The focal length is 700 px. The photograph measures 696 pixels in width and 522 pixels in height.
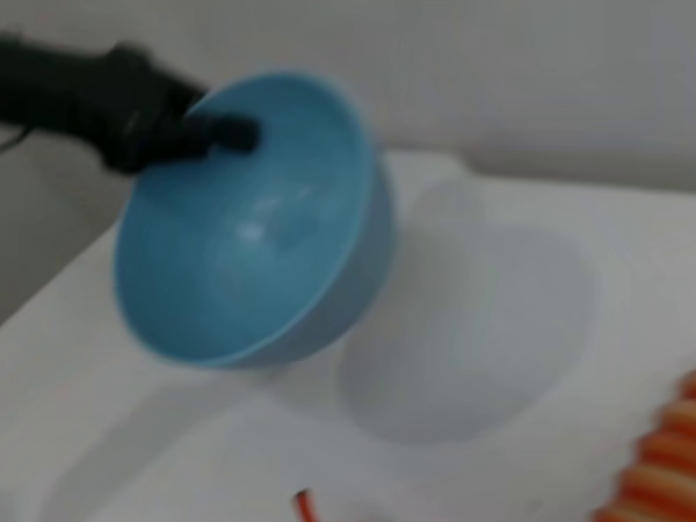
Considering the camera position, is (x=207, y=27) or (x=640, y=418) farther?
(x=207, y=27)

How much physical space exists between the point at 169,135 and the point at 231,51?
0.773 feet

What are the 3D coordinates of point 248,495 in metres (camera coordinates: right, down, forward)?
(-0.059, 0.140, 0.419)

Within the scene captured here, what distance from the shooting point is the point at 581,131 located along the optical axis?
1.500ft

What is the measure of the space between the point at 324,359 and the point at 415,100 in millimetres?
200

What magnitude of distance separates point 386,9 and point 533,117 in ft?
0.39

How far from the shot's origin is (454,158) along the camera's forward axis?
0.54 m

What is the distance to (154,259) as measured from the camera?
0.40m

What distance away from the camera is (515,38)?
0.43 meters

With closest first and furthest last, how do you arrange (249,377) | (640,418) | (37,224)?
(640,418)
(249,377)
(37,224)

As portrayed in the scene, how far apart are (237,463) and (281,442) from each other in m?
0.03

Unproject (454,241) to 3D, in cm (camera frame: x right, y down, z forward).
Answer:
(7.5, -1.3, 49.2)

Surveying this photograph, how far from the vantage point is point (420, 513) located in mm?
363

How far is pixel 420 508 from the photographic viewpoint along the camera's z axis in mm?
365

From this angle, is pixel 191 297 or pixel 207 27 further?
pixel 207 27

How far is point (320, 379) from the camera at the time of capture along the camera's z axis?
0.46 meters

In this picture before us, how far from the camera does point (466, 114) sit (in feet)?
1.64

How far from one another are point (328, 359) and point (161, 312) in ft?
0.42

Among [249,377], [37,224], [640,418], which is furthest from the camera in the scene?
[37,224]

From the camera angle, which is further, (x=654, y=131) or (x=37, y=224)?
(x=37, y=224)

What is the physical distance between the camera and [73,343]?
1.982 ft

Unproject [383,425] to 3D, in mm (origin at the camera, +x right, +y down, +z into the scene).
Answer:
(21, 96, 411)

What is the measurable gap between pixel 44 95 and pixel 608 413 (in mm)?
322
